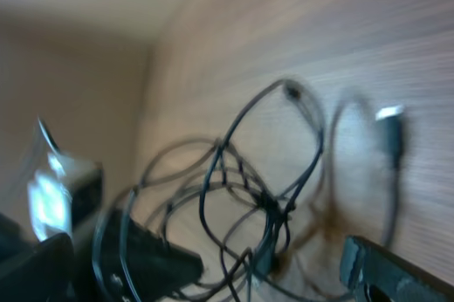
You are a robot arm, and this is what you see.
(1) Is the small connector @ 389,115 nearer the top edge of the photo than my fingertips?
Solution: Yes.
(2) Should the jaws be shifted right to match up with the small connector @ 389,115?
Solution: Yes.
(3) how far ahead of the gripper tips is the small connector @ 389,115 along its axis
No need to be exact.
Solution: 0.11 metres.
